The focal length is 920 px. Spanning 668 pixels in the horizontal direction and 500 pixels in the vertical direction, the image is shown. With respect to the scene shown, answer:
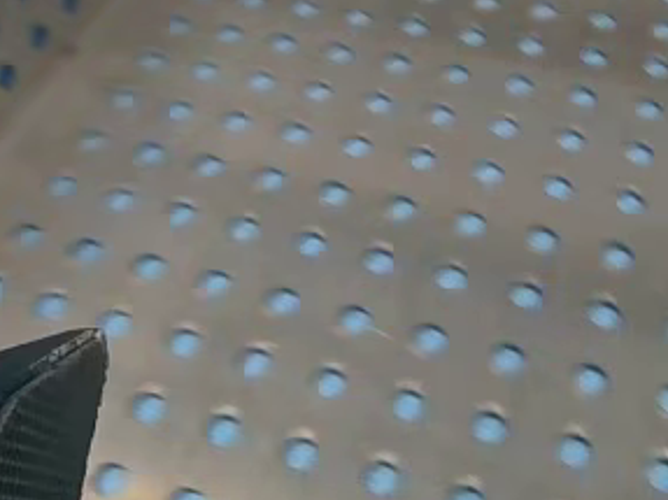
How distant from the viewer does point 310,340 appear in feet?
0.675

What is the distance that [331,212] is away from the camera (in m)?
0.230

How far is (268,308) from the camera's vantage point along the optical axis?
21.2 centimetres

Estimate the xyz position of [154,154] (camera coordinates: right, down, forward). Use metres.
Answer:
(-0.048, -0.026, 0.246)

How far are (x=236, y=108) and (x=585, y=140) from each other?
0.309 feet

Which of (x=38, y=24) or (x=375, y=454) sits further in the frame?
(x=38, y=24)

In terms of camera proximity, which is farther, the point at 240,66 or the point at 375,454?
the point at 240,66

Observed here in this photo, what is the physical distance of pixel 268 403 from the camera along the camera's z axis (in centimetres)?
19.6

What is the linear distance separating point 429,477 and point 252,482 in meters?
0.035

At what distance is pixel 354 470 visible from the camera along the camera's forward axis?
186mm

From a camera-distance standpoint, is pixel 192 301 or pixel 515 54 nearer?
pixel 192 301

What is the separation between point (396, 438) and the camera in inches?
7.49

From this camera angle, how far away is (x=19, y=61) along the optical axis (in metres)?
0.253

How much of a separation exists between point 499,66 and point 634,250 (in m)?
0.071

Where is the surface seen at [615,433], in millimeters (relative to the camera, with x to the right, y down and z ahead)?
(57, 38, 190)

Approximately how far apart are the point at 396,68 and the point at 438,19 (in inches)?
0.91

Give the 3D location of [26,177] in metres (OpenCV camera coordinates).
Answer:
(-0.081, -0.019, 0.240)

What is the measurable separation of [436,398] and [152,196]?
0.090 m

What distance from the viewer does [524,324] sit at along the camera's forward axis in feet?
0.680

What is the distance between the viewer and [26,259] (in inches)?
8.74

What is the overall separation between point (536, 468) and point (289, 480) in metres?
0.049
